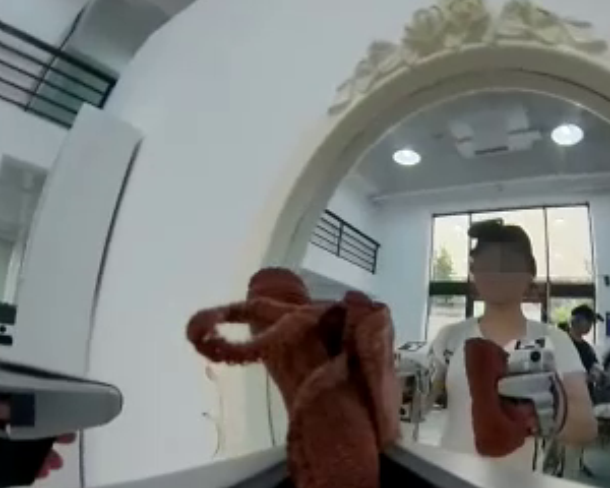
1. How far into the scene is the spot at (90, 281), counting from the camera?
Approximately 94.8 cm
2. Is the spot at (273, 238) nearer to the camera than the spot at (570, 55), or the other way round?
The spot at (570, 55)
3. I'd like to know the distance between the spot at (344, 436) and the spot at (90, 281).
Approximately 113.6 cm
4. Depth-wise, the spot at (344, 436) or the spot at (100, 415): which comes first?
The spot at (344, 436)
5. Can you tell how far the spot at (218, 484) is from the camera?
Approximately 6.1 cm
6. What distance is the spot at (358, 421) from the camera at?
Approximately 8.4 cm
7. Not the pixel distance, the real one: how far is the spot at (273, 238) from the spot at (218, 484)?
Approximately 30.8 cm
